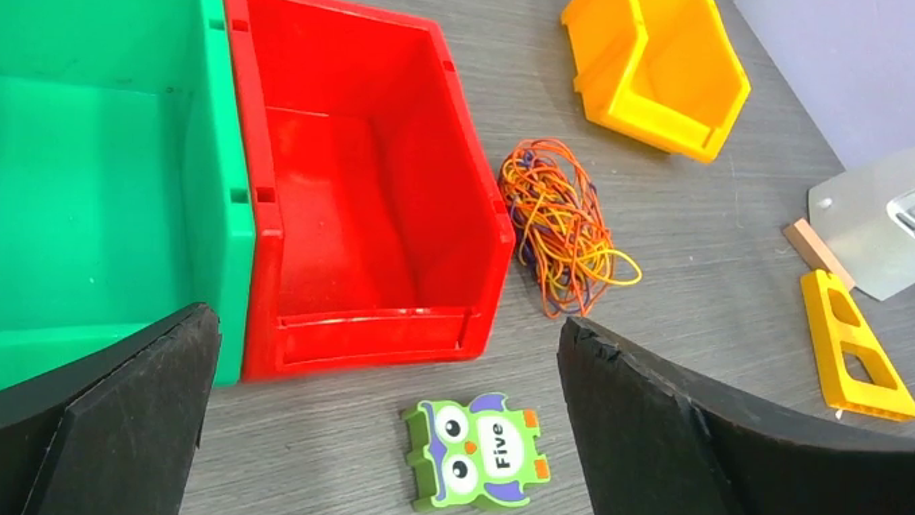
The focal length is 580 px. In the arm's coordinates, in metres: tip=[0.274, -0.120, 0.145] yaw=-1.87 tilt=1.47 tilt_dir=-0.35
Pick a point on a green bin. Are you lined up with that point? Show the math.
Green bin: at (38, 197)
Where the gripper would land if lowered straight down: (261, 455)
Offset right in the image ≈ -0.115 m
Offset up in the image ≈ 0.098 m
Image right, in the arm's axes = (cos(yaw), sin(yaw)) = (cos(-1.87), sin(-1.87)) = (-0.295, -0.956)
Image up, in the arm's axes = (-sin(yaw), cos(yaw)) = (0.956, -0.295)
Move = offset right × image right + offset up × image up = -0.115 × (-0.295, -0.956) + 0.098 × (0.956, -0.295) = (0.128, 0.081) m
Goal = tip + move = (0.274, -0.120) + (0.128, 0.081) = (0.402, -0.039) m
Distance to move = √(0.128² + 0.081²) = 0.151 m
Lined up (within 0.02 m)? 0.151 ≥ 0.02, so no
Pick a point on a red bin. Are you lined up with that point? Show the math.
Red bin: at (383, 241)
Where the gripper would land if lowered straight down: (261, 455)
Offset right in the image ≈ 0.054 m
Offset up in the image ≈ 0.123 m
Image right, in the arm's axes = (cos(yaw), sin(yaw)) = (cos(-1.87), sin(-1.87)) = (-0.295, -0.956)
Image up, in the arm's axes = (-sin(yaw), cos(yaw)) = (0.956, -0.295)
Move = offset right × image right + offset up × image up = 0.054 × (-0.295, -0.956) + 0.123 × (0.956, -0.295) = (0.102, -0.088) m
Goal = tip + move = (0.274, -0.120) + (0.102, -0.088) = (0.376, -0.208) m
Distance to move = √(0.102² + (-0.088)²) = 0.135 m
Lined up (within 0.02 m)? 0.135 ≥ 0.02, so no
